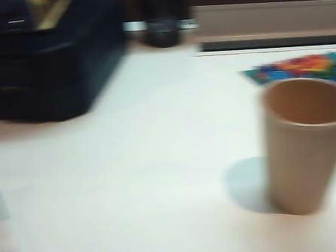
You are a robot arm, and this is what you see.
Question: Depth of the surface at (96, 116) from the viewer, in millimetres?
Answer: 431 millimetres

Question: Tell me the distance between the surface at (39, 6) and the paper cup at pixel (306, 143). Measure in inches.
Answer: 13.6 inches

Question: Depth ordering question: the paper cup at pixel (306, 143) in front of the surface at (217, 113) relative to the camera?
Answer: Yes

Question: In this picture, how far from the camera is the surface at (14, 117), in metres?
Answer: 0.429 metres

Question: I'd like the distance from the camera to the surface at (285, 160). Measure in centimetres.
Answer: 23.8 centimetres

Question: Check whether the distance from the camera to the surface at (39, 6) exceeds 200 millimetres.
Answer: Yes

